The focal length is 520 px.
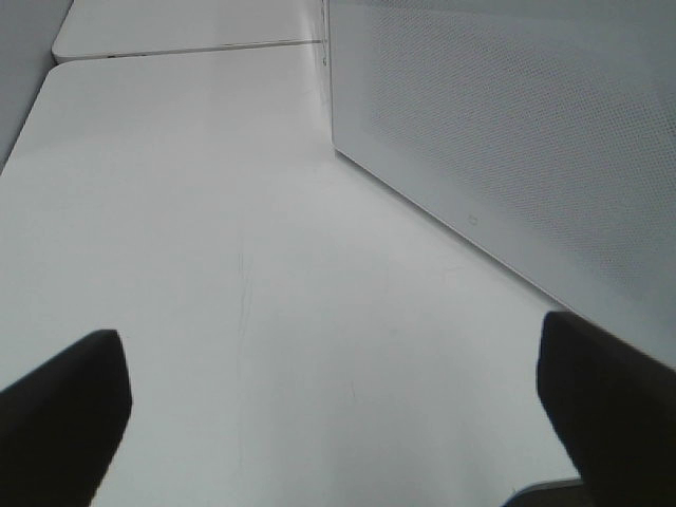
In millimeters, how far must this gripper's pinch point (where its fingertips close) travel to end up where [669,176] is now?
255

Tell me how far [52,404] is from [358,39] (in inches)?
15.56

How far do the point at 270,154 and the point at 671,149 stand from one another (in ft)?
1.211

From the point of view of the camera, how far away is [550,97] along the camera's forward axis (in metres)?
0.321

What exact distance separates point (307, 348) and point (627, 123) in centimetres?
26.0

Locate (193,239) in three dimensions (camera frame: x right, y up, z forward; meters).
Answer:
(-0.130, -0.008, 0.478)

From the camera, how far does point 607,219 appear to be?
33.3 cm

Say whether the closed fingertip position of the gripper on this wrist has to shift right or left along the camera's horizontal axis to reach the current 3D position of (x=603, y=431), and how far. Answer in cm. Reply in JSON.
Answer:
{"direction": "right", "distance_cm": 5.0}

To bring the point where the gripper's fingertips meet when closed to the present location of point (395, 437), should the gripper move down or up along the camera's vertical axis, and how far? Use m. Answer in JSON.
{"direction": "down", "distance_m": 0.108}

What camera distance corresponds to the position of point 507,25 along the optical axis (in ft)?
1.044

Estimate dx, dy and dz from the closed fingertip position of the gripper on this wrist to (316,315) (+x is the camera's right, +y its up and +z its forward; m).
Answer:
(-0.016, -0.036, 0.298)

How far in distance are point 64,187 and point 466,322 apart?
16.21 inches

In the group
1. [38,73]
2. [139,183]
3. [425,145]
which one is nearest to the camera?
[425,145]

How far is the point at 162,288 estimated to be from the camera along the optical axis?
0.443m

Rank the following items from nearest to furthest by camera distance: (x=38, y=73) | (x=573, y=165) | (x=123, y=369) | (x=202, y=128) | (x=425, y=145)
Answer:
(x=123, y=369) < (x=573, y=165) < (x=425, y=145) < (x=202, y=128) < (x=38, y=73)

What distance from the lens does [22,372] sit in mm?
397

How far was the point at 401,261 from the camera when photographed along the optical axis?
452mm

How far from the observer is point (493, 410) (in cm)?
36.3

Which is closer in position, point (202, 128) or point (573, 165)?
point (573, 165)

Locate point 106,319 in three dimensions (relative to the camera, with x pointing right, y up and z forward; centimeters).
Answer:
(-18.6, -7.2, 42.5)

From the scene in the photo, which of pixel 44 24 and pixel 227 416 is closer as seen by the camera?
pixel 227 416

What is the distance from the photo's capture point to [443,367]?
1.265ft

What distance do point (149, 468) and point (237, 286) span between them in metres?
0.149

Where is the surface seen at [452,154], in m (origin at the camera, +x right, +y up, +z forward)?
(0.092, 0.060, 0.414)

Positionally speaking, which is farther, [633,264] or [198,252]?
[198,252]

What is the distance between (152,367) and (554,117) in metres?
0.331

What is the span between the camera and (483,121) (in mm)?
371
